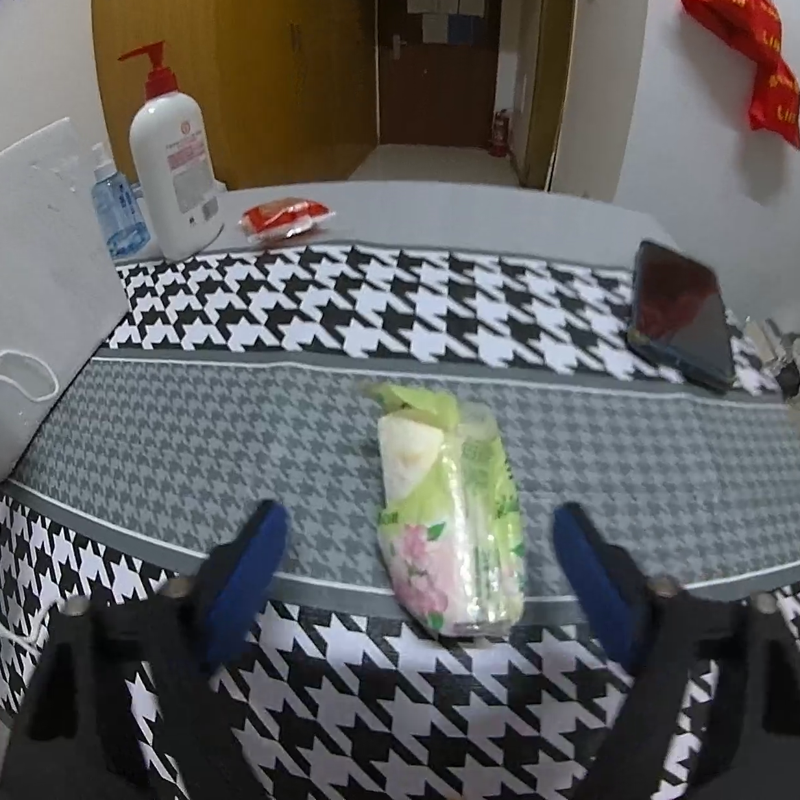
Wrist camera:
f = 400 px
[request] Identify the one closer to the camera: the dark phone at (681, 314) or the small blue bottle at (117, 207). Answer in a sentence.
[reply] Between the dark phone at (681, 314) and the small blue bottle at (117, 207), the one more in the foreground is the dark phone.
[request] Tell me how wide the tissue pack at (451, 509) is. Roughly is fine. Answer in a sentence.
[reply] A gripper closing on the tissue pack at (451, 509) needs an opening of about 2 in.
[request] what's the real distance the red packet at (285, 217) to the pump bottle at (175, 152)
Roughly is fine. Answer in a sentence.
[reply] A string stretched from the red packet at (285, 217) to the pump bottle at (175, 152) would measure 4 in.
